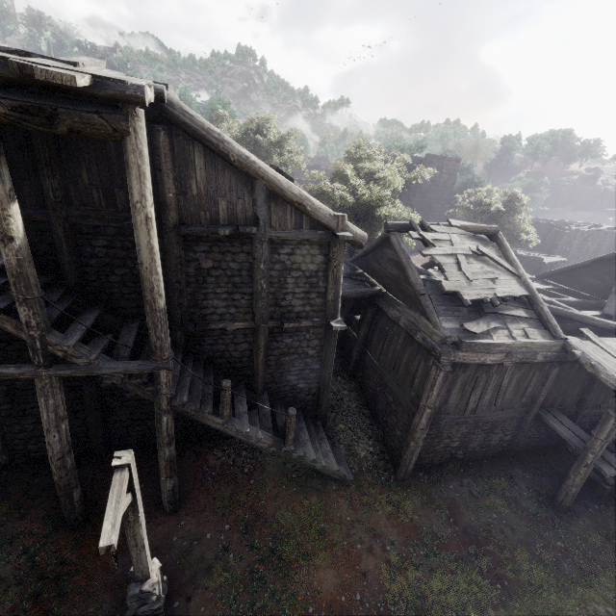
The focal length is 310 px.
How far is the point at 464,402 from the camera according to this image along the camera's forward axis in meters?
10.8

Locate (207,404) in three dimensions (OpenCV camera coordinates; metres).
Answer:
(-2.71, 2.61, 8.31)

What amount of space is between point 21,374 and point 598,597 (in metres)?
15.6

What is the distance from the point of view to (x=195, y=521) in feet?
29.7

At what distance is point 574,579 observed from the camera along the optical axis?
28.9 feet

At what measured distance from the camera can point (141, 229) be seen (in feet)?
20.0

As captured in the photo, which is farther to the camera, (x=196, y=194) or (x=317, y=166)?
(x=317, y=166)

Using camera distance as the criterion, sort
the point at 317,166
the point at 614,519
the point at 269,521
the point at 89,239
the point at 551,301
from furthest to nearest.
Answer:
the point at 317,166 → the point at 551,301 → the point at 614,519 → the point at 269,521 → the point at 89,239

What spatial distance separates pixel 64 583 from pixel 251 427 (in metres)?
5.42

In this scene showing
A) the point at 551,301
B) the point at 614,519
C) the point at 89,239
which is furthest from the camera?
the point at 551,301

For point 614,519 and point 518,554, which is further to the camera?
point 614,519

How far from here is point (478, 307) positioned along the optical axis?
1095cm

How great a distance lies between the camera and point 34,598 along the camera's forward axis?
277 inches

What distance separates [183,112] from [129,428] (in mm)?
9641

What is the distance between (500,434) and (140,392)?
12.7 metres

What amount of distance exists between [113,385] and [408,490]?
10356mm

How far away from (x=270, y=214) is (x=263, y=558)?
953cm

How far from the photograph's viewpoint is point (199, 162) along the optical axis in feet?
25.6

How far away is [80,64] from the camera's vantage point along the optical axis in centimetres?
545

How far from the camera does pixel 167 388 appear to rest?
7.58 m

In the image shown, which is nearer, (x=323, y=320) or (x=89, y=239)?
(x=89, y=239)

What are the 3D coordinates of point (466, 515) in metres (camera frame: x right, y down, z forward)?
(5.29, 6.93, 10.29)

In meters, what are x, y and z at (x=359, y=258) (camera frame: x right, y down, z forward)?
(2.66, -2.56, 15.92)
